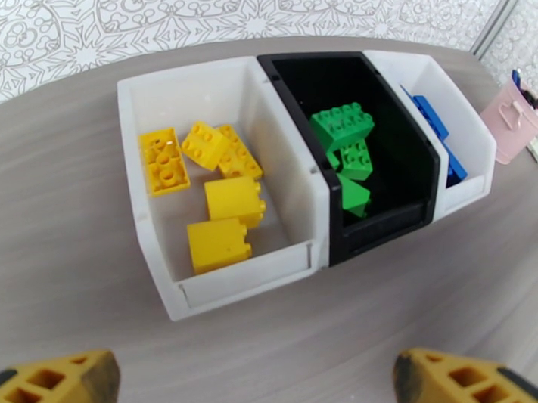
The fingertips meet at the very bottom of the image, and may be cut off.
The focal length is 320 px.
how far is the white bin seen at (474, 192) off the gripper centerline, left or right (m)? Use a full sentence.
The sideways correction needed to align the end effector with the white bin seen at (474, 192) is 0.242 m to the right.
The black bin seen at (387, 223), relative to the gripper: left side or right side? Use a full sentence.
Aligning the TCP with the black bin seen at (387, 223) requires a shift to the right.
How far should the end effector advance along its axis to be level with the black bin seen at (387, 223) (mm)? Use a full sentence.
Only counting the approach direction, the black bin seen at (387, 223) is forward of the fingertip plane by 151 mm.
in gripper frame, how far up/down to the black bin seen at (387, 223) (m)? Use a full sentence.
The up/down offset of the black bin seen at (387, 223) from the tool axis, in the tool frame, is 0.028 m down.
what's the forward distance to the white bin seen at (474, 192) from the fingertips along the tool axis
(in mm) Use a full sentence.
The white bin seen at (474, 192) lies ahead of the gripper tips, along the gripper axis, by 199 mm.
